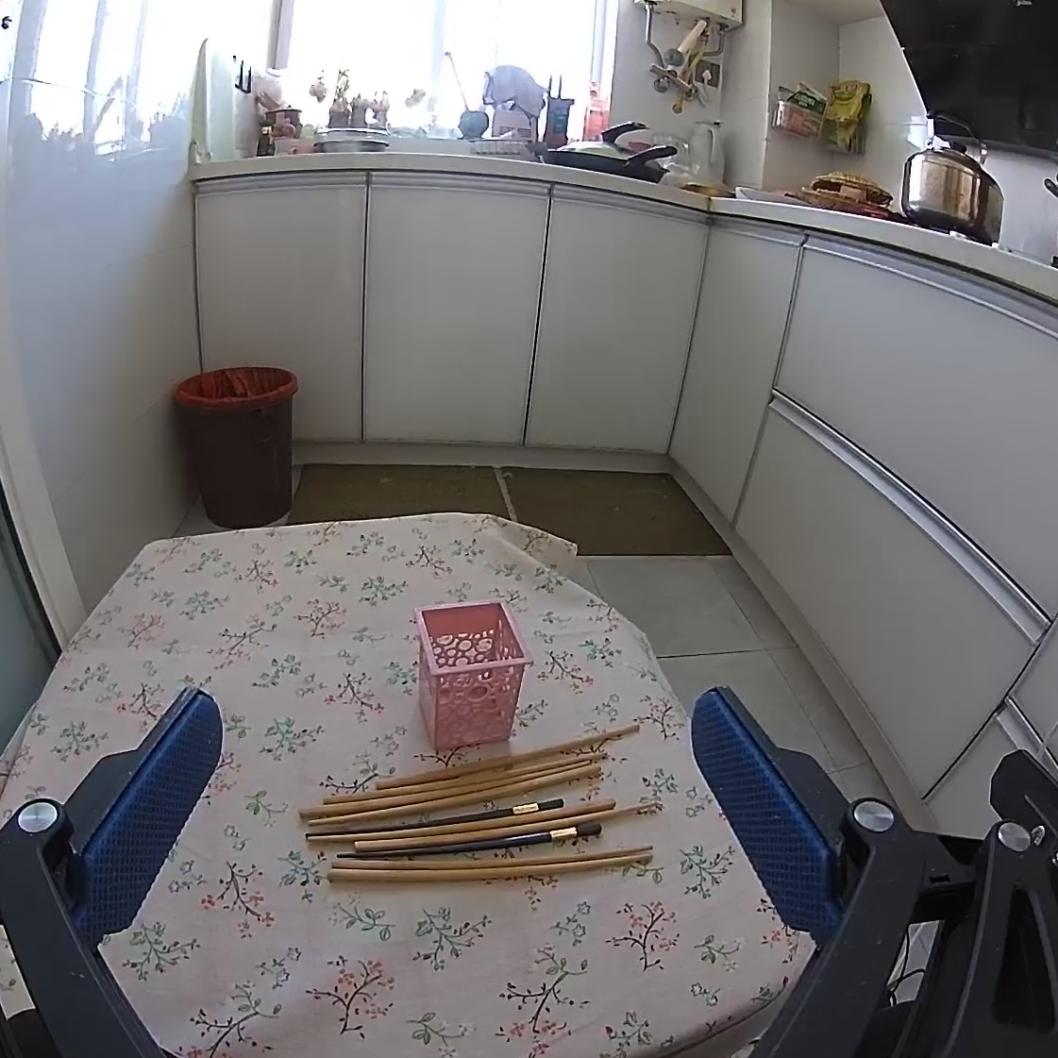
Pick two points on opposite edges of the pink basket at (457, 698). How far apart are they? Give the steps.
True size ≈ 11.7 cm
Edge pixels: (470, 603), (479, 743)
Apparent size = √((479 - 470)² + (743 - 603)²) = 140 px
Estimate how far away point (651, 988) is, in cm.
28.0
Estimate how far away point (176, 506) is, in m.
1.148
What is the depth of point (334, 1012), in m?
0.262
